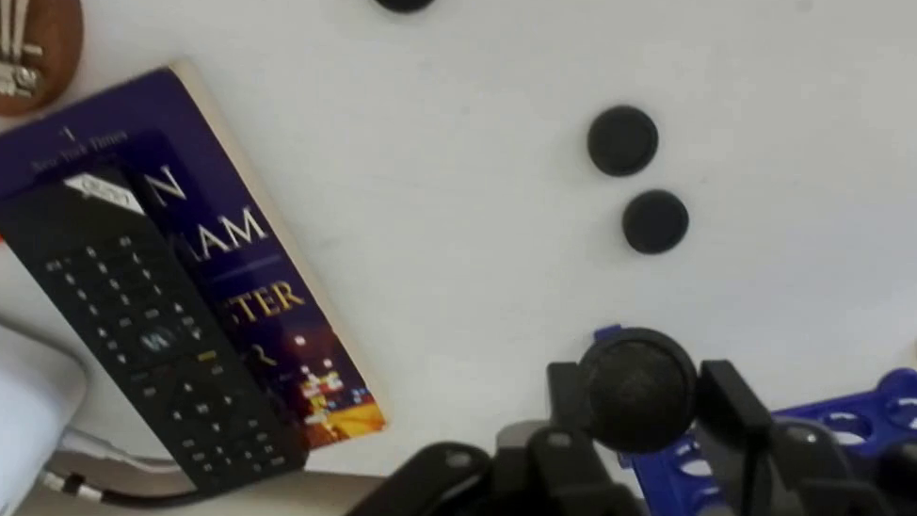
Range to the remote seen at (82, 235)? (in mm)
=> 260 mm
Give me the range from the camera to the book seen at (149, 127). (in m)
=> 0.264 m
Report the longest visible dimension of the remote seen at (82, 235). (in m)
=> 0.158 m
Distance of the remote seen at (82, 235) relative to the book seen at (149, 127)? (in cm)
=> 4.8 cm
